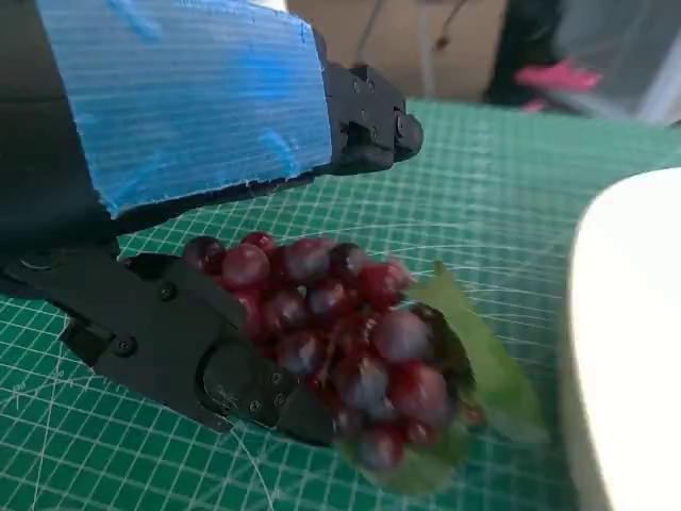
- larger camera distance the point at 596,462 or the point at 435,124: the point at 435,124
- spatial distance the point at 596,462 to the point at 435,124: 25.2 centimetres
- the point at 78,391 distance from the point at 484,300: 18.9 centimetres
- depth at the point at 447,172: 27.1 centimetres
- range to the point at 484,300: 20.3 centimetres
